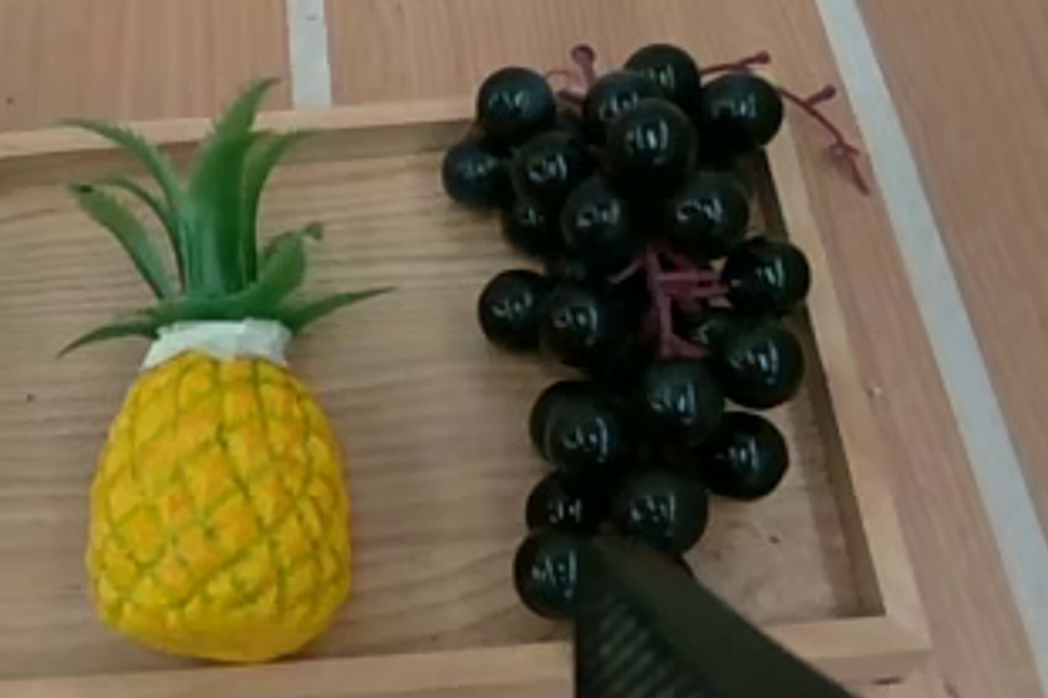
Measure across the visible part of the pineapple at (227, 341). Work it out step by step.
Real size ≈ 12.0 cm
Edges: (223, 113), (234, 659)
Apparent size = sqrt((234 - 223)^2 + (659 - 113)^2) = 546 px
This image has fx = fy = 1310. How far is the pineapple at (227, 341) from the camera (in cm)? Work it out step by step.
Depth = focal length * real size / apparent size = 1310 * 12.0 / 546 = 28.8 cm
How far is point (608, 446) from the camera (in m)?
0.29
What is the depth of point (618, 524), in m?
0.28
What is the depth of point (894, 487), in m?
0.32
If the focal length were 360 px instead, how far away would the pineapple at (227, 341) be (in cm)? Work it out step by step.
Depth = focal length * real size / apparent size = 360 * 12.0 / 546 = 7.9 cm
